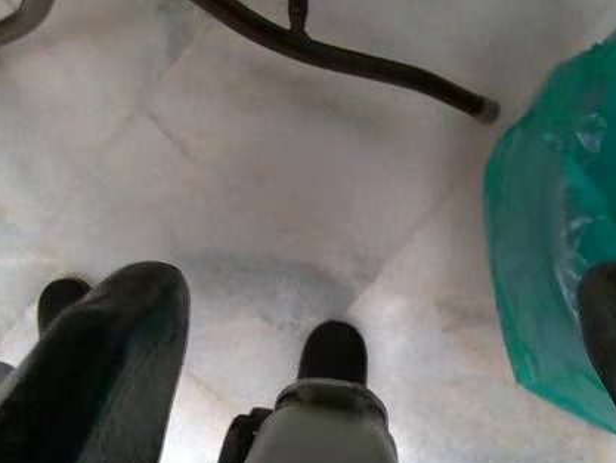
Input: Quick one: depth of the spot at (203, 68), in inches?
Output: approximately 26.3 in
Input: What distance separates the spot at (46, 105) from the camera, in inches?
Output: approximately 26.6 in
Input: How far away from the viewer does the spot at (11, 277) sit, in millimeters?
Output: approximately 658 mm
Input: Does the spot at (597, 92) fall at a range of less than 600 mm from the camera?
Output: yes
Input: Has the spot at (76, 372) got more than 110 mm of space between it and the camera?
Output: no
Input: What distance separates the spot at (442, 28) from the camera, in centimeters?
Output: approximately 66.6 cm
